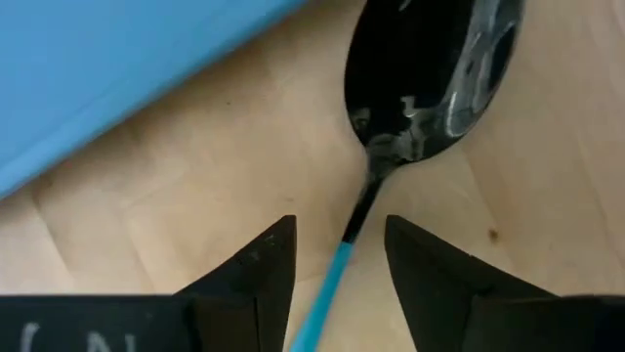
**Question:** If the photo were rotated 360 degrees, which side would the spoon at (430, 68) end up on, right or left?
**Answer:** Right

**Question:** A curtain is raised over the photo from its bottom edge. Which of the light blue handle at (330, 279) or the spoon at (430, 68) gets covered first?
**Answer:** The light blue handle

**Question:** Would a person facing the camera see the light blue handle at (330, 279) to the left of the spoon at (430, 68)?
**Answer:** No

